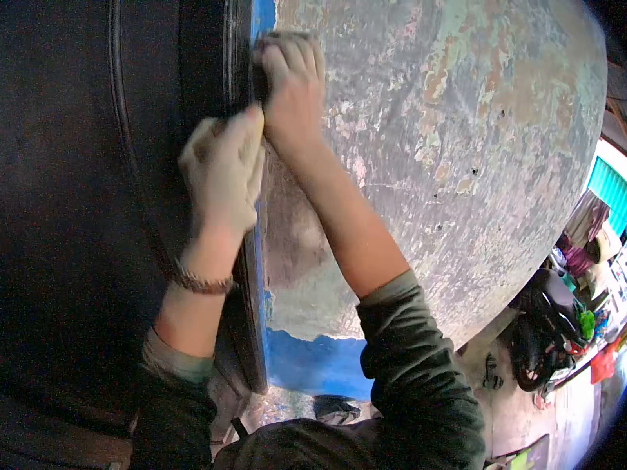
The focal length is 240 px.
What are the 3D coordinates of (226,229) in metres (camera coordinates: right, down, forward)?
(-0.071, -0.004, 0.189)

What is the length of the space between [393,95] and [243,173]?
0.669ft

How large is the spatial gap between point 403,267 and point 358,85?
22.1 centimetres

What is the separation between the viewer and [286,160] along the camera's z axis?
0.23 m

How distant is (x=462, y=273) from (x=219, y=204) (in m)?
0.44

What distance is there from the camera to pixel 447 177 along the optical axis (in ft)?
0.98

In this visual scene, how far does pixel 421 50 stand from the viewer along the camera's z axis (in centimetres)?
19.8

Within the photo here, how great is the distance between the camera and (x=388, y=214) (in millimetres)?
355

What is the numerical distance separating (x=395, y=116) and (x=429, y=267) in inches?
10.85

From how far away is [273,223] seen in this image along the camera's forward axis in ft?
1.35

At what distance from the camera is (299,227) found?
408 mm

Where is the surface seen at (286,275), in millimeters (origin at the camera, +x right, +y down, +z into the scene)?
(-56, 84, 491)

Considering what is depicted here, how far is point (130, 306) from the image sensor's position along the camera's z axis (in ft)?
0.61

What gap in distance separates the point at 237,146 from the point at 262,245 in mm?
284

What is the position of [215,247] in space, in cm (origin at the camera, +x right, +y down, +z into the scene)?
(-7.9, 1.1, 18.5)

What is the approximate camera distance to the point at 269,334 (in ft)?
2.26

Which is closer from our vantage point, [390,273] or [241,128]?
[241,128]

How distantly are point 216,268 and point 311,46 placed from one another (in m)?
0.24

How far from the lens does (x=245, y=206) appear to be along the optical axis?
20.2cm
